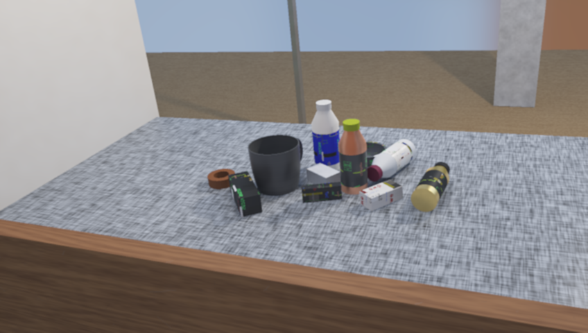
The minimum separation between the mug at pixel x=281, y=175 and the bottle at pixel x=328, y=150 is 0.9 inches.
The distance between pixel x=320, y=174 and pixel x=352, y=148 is 4.0 inches.
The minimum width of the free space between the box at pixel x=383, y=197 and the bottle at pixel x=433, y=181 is 1.0 inches.
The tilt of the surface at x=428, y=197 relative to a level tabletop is 90 deg.
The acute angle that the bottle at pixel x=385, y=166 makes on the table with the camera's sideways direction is 51 deg.
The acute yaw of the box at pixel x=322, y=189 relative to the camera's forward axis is 89 deg.
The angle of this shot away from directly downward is 65 deg.
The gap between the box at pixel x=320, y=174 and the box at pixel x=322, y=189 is 1.1 inches.
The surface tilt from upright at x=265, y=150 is 2 deg.
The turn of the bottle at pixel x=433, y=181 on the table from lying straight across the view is 62 deg.
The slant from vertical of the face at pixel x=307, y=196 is 0 deg.
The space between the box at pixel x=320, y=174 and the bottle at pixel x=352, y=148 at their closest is 0.3 inches.
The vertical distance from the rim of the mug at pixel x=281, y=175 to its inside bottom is 3.4 inches.
